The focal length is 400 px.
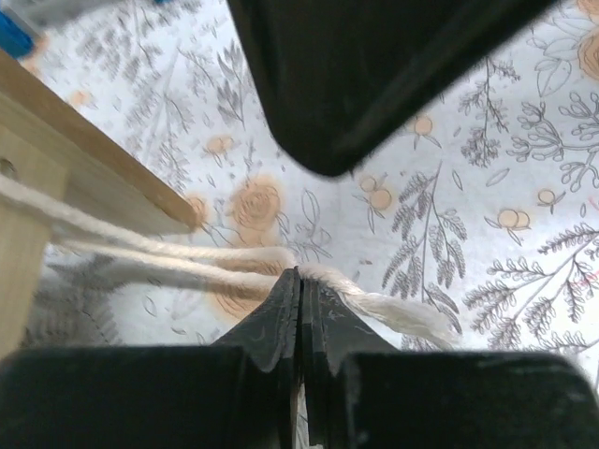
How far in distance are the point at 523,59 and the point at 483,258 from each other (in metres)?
0.116

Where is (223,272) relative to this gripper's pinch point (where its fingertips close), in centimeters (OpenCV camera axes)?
(-4.2, 0.4, 5.8)

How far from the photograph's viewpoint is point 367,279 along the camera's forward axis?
7.46 inches

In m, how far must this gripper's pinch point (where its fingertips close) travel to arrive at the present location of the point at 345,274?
0.048

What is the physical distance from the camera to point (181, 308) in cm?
21.0

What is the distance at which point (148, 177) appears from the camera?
0.185 meters

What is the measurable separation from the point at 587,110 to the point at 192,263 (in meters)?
0.212

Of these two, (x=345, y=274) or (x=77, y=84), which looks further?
(x=77, y=84)

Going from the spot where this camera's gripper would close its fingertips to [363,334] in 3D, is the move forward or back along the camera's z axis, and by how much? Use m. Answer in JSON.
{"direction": "back", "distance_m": 0.065}

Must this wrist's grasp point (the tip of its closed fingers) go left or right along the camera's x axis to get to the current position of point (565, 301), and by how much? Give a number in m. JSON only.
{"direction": "right", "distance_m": 0.108}

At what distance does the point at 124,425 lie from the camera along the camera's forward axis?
0.098ft

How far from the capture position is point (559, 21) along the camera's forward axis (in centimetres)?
21.4

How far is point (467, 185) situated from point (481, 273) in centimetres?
4.4

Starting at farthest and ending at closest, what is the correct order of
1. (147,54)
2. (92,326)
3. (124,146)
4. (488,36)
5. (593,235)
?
(147,54), (124,146), (92,326), (593,235), (488,36)

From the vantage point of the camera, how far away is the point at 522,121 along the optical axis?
0.650ft

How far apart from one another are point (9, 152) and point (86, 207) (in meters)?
0.053

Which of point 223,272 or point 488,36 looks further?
point 223,272

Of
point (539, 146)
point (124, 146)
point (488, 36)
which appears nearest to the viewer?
point (488, 36)

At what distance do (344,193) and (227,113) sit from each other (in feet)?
0.316

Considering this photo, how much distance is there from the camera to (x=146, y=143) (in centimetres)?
26.2

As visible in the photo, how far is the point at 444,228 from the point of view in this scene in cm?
18.9

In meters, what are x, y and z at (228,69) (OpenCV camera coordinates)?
(-0.046, -0.102, 0.268)

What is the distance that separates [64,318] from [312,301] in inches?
7.28

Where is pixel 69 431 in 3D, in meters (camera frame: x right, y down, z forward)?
(-0.017, 0.015, 0.030)

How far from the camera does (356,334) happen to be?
0.083 meters

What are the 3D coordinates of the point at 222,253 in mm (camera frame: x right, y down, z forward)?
(-39, 15, 206)

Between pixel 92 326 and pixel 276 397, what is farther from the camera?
pixel 92 326
